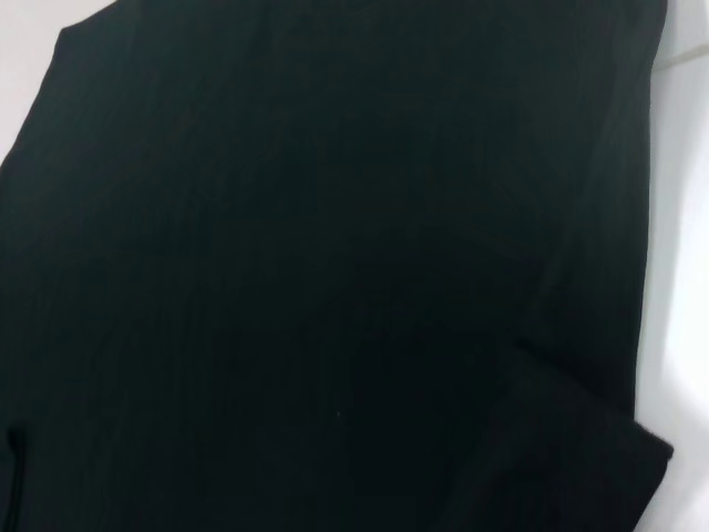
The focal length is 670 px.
am i right that point [70, 452] is further from camera than point [480, 201]
(Y/N)
Answer: Y
closer to camera: point [684, 257] or point [365, 181]? Answer in a sentence.
Answer: Checking point [684, 257] against point [365, 181], the one with less depth is point [684, 257].
what is distance between point [684, 257] and point [480, 201]
Answer in a sentence.
Answer: A straight line from point [684, 257] to point [480, 201] would be 8.8 cm long.
From where this photo was taken, how far away is point [76, 423]? Tell me briefly.
Answer: The scene depth at point [76, 423] is 36.3 cm.
Could you check if point [131, 479] is closer to the camera than 60 cm? (Y/N)
Answer: Y
In this picture, how far from the camera is point [252, 31]? Tell me briefly.
Answer: Point [252, 31] is at a depth of 47.9 cm.
I need the actual distance from point [365, 181] to point [70, 452], not the on-screen one. Tell me briefly.
Answer: Going straight from point [365, 181] to point [70, 452] covers 20.9 cm.
